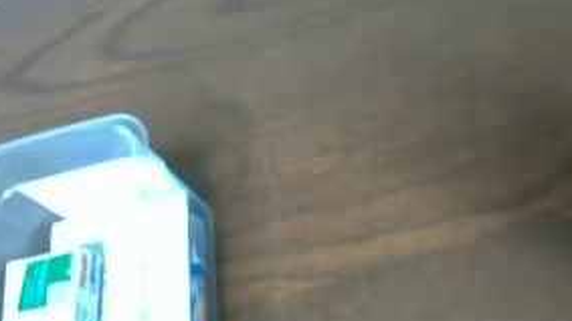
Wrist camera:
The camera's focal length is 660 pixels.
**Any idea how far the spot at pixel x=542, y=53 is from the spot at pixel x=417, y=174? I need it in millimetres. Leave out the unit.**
115

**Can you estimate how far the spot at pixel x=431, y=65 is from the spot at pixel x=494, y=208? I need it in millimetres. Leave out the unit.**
115

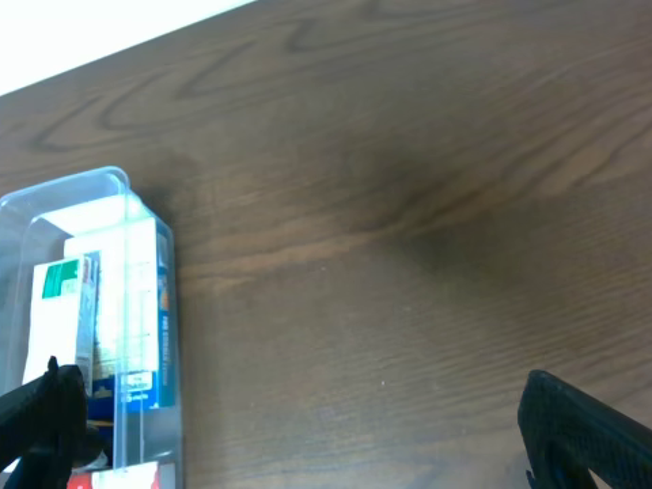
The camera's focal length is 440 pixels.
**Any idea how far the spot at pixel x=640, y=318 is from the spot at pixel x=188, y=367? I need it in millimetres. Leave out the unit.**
360

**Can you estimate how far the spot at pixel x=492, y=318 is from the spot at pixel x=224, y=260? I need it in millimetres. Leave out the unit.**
238

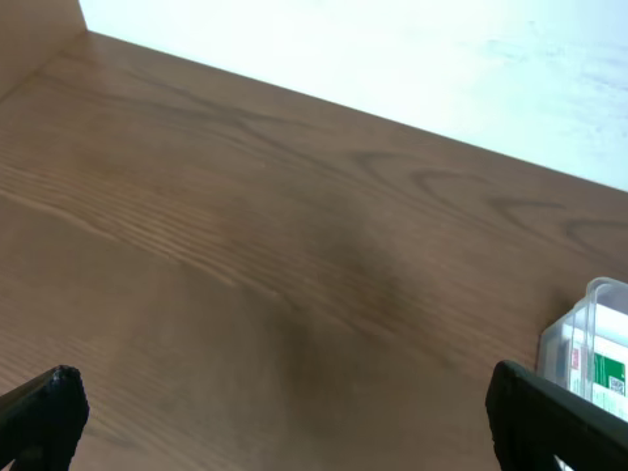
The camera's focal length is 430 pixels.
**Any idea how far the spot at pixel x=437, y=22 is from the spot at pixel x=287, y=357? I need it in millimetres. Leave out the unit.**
443

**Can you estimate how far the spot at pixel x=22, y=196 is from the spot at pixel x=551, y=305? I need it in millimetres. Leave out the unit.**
648

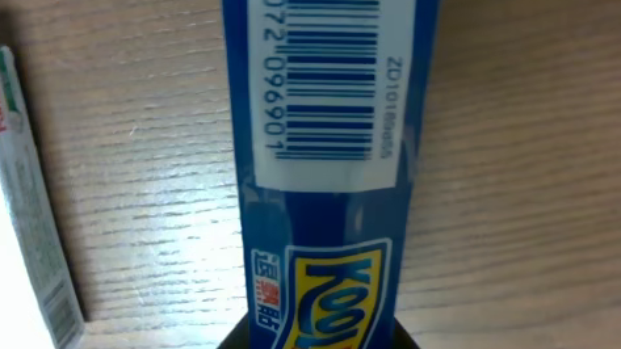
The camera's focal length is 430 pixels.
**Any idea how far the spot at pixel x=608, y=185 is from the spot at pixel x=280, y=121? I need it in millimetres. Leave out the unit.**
165

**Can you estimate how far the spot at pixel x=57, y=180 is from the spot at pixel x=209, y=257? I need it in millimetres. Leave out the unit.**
65

